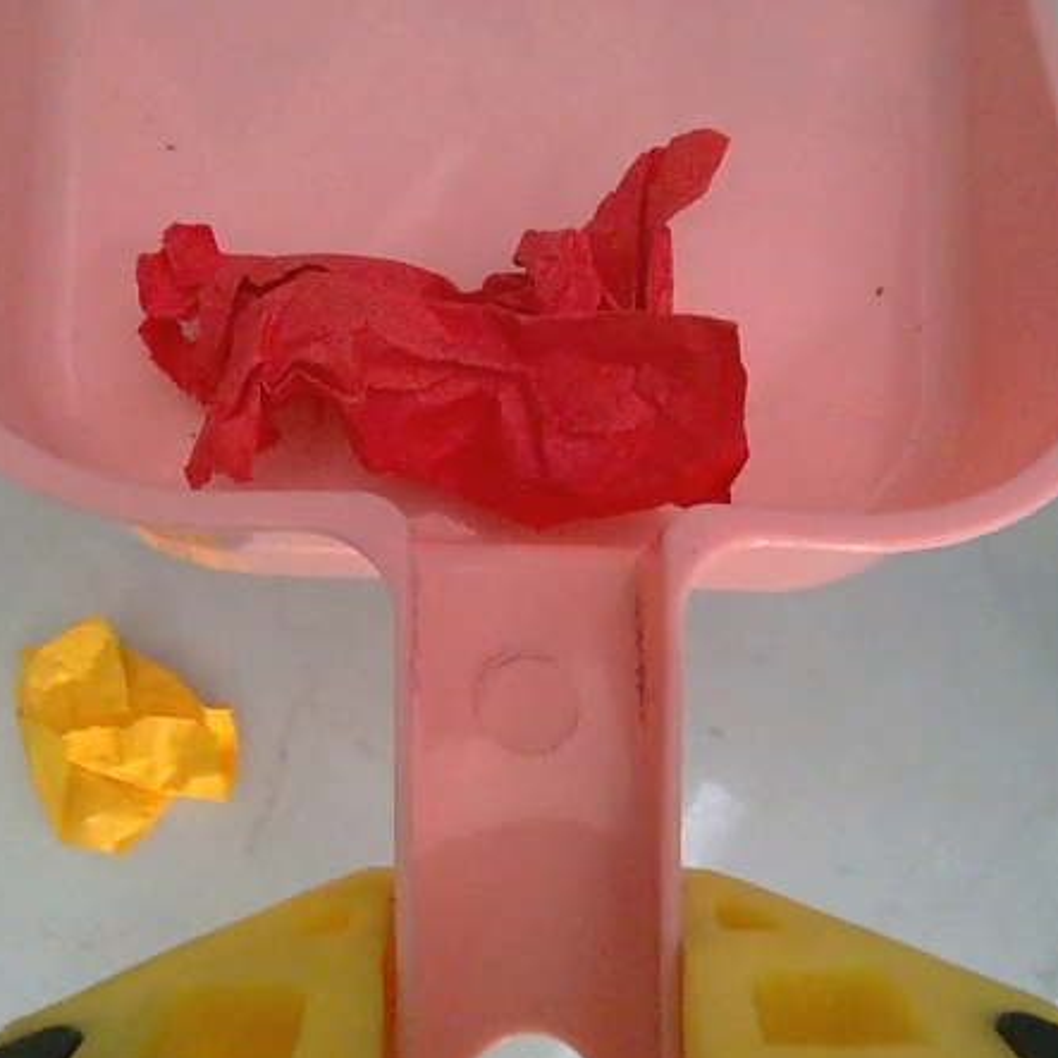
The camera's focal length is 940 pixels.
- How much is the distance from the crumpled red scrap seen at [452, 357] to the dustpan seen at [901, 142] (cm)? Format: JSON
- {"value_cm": 8.7}
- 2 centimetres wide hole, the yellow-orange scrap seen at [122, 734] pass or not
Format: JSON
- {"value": false}
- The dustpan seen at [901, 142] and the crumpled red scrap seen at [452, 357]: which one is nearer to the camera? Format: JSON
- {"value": "crumpled red scrap"}
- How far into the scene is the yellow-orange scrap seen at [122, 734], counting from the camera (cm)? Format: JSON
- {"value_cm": 20.7}
